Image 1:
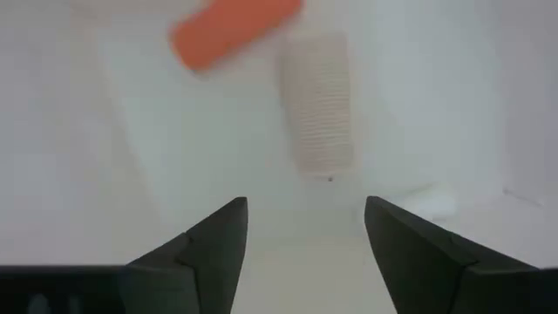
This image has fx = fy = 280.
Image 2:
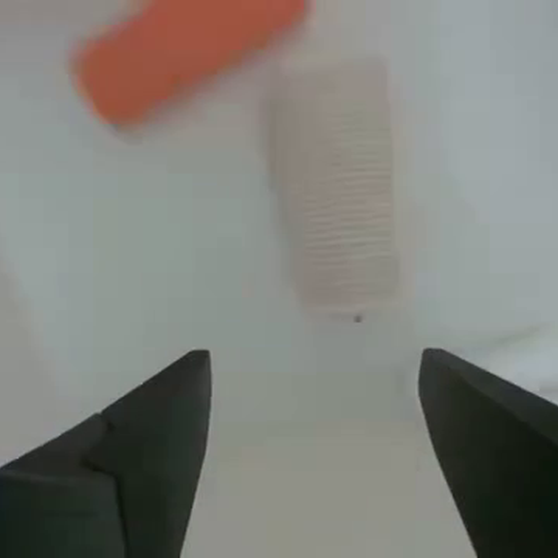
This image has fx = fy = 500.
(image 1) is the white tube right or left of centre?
right

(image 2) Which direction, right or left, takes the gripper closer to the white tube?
right

